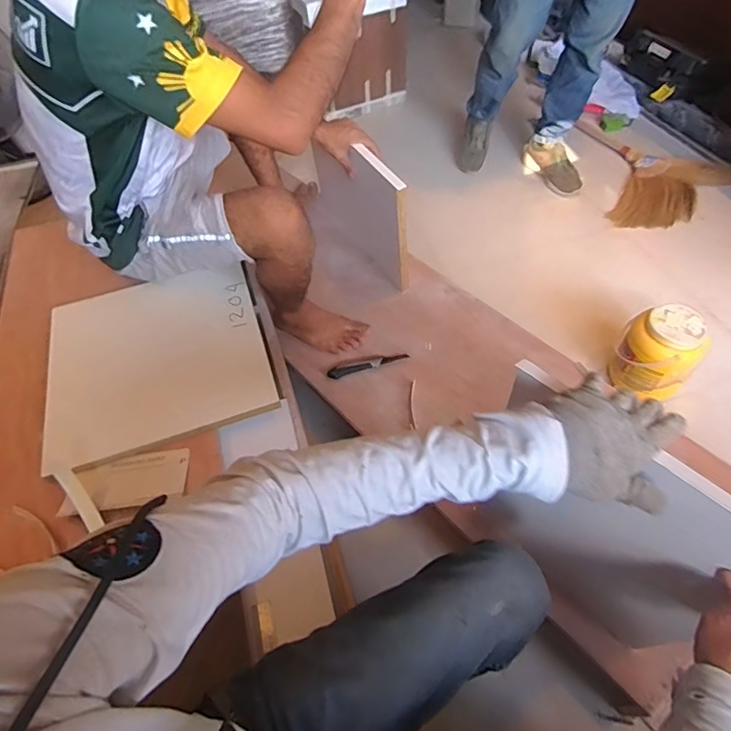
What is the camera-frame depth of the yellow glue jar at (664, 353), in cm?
111.9
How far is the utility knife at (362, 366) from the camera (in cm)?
114.2
